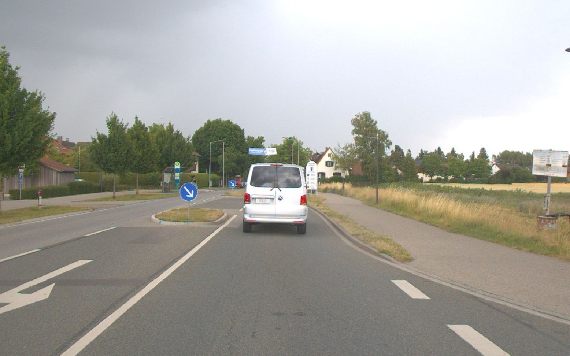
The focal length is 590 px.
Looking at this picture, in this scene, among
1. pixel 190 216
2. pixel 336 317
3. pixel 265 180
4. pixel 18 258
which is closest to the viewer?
pixel 336 317

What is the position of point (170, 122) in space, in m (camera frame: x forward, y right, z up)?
(66.29, -12.79, 5.92)

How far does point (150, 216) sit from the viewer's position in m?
24.2

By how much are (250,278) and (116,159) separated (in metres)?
39.3

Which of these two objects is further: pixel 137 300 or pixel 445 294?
pixel 445 294

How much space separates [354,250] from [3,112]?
20.4m

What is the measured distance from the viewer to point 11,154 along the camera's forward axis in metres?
27.7

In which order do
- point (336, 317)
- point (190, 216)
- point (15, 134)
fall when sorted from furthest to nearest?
point (15, 134), point (190, 216), point (336, 317)

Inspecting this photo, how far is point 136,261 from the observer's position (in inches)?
423

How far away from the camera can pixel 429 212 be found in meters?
25.0

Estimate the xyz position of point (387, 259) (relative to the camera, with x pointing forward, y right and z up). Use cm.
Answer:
(1200, 209, -158)

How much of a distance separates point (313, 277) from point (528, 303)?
3.30 m

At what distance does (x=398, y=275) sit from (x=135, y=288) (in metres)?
4.28

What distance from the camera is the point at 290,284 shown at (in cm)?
885

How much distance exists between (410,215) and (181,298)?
20.5m

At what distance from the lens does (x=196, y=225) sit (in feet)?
62.4

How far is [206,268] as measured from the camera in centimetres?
1013

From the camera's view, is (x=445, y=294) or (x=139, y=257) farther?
(x=139, y=257)

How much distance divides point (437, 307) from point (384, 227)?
1205cm

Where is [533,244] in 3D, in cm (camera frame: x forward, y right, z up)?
(1441, 610, -156)

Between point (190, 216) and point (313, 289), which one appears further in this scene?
point (190, 216)

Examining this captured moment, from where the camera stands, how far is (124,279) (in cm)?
884

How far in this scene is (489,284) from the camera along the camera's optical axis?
908 cm
